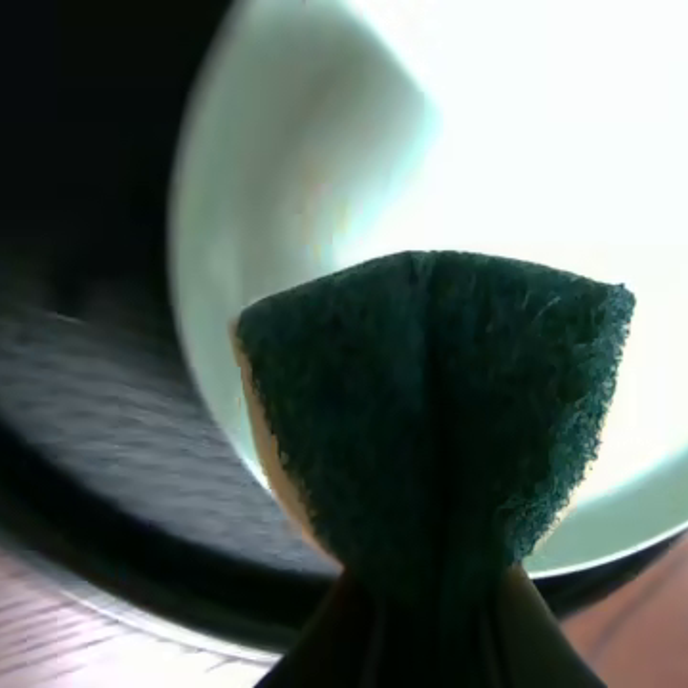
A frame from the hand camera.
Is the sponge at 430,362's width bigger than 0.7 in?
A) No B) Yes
B
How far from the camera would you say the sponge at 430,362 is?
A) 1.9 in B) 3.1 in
B
